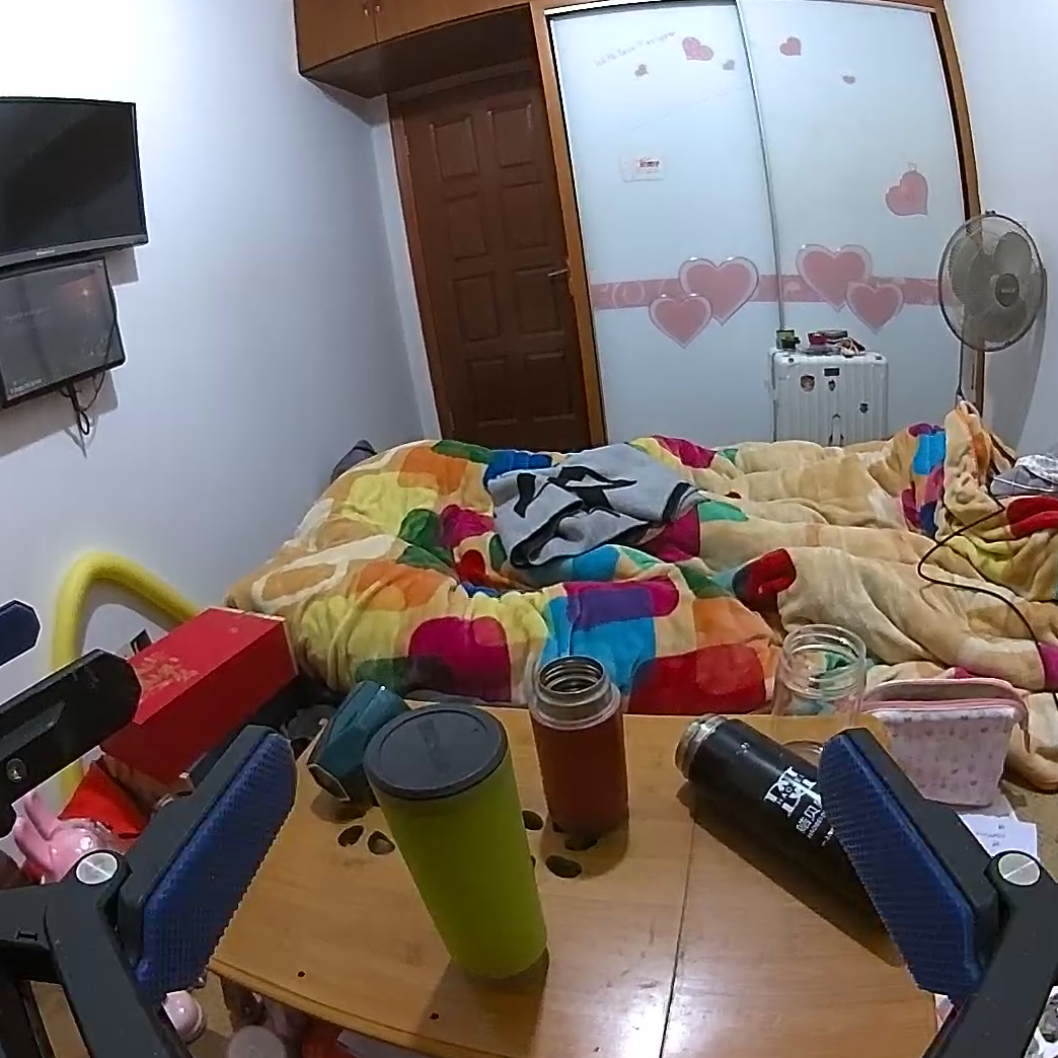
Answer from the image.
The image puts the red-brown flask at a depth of 38.3 cm.
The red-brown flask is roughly 5.8 cm across.
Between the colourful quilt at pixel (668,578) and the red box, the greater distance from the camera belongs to the colourful quilt.
